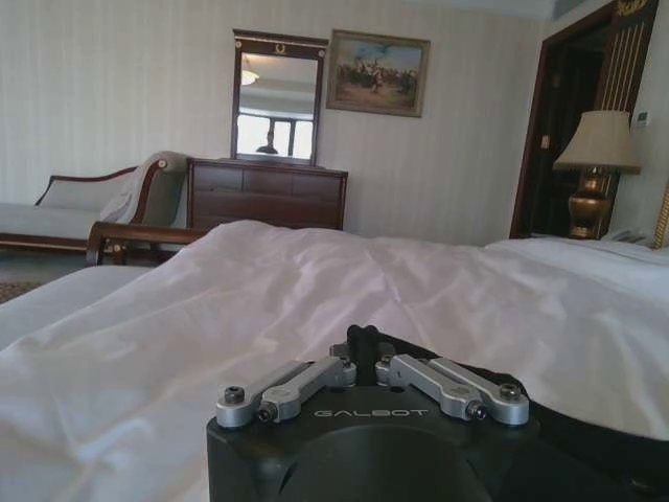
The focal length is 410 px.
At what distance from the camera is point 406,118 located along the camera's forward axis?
3.490m

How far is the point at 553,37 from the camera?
3.276m

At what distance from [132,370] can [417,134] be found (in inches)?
135.89

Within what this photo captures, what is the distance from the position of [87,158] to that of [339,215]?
83.63 inches

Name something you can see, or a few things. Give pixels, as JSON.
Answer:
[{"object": "shirt", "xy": [586, 424]}]

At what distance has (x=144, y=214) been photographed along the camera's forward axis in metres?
2.767

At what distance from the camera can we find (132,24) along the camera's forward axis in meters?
3.180

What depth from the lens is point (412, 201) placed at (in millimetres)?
3627

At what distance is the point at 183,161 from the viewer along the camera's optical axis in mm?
2901

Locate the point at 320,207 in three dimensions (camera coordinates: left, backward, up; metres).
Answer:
(0.120, -3.079, 0.364)

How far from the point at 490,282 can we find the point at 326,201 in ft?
7.239

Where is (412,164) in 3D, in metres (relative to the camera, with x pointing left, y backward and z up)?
(-0.657, -3.568, 0.794)

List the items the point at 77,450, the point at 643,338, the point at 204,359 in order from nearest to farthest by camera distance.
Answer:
the point at 77,450 < the point at 204,359 < the point at 643,338

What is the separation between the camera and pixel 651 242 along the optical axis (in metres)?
2.093

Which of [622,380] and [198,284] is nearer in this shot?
[622,380]

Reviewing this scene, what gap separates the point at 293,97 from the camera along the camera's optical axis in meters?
3.352

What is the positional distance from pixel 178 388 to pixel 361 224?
329.1 centimetres
